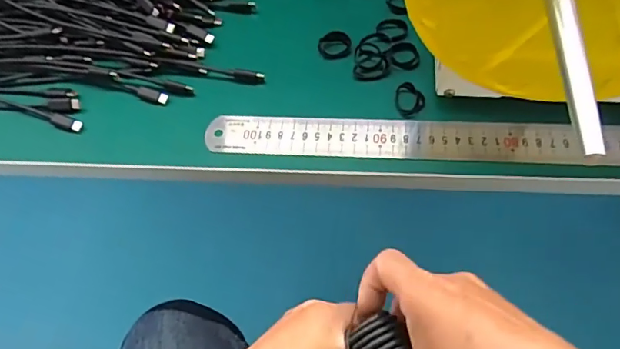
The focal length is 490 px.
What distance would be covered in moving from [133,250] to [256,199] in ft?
1.504

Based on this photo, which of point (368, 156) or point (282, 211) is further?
point (282, 211)

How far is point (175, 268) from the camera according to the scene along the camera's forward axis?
1700 mm

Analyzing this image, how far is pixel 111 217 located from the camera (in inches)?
65.82

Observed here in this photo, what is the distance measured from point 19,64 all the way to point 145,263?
1.330 metres

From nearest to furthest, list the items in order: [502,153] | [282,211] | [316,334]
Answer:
[316,334] → [502,153] → [282,211]

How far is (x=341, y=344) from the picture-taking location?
264mm

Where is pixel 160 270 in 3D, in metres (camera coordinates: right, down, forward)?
(-0.521, 0.334, 1.718)

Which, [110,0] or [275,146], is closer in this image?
[275,146]

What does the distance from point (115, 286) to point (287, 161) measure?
5.032 ft

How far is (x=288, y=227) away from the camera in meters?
1.688

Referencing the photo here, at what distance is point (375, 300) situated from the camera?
28.4 centimetres

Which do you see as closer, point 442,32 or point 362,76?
point 442,32

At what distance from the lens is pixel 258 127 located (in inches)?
15.98

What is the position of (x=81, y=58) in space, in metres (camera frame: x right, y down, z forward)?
(-0.210, -0.107, 0.455)

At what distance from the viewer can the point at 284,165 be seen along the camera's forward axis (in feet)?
1.289

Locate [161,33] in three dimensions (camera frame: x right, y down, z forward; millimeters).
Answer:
(-132, -126, 440)

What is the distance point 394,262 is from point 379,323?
0.112ft

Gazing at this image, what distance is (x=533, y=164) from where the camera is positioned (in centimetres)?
37.1

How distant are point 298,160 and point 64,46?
10.12 inches

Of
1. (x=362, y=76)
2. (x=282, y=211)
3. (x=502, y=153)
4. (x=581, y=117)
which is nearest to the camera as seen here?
(x=581, y=117)

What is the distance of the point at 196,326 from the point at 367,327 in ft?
0.985

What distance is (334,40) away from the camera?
451 millimetres
